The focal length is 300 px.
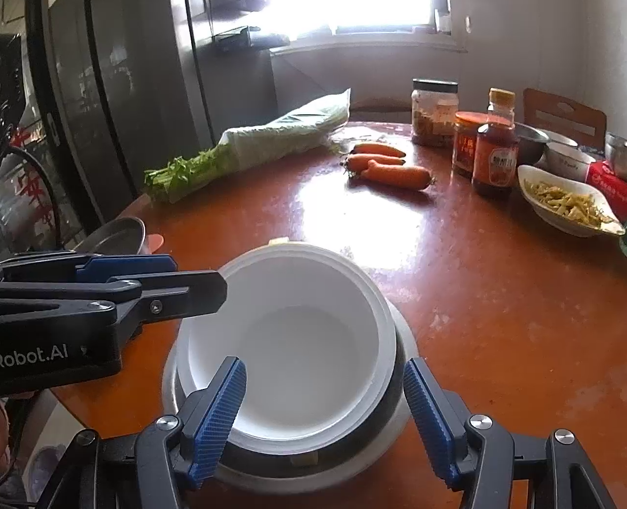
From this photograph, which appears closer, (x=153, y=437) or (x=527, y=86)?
(x=153, y=437)

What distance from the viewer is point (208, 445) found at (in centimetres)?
7.0

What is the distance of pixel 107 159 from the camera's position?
1117mm

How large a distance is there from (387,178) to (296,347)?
0.307 m

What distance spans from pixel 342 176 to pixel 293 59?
1167 millimetres

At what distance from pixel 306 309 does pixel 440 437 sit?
107 millimetres

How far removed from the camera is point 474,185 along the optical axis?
376 mm

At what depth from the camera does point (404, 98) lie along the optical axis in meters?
1.226

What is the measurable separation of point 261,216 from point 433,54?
1.245 meters

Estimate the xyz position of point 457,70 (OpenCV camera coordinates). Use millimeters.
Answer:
(627, -850, 1061)

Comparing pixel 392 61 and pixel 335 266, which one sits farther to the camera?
pixel 392 61

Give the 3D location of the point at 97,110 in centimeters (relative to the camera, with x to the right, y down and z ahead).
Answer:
(-94.4, -65.8, 95.6)

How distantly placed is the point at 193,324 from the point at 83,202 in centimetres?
178.7

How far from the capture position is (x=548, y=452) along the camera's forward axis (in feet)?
0.163

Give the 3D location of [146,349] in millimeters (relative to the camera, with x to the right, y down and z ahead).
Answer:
(-146, 79, 223)

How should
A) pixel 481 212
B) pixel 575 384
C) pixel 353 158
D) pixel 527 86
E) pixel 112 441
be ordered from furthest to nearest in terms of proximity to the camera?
pixel 527 86, pixel 353 158, pixel 481 212, pixel 575 384, pixel 112 441

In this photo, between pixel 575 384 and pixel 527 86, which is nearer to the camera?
pixel 575 384

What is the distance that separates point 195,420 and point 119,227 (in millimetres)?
316

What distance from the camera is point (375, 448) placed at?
0.110 metres

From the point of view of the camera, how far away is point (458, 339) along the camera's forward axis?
0.198 metres

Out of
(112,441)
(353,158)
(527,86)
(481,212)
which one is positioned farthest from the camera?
(527,86)

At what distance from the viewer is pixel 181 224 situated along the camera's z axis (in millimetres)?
391

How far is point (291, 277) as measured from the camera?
16.4 centimetres
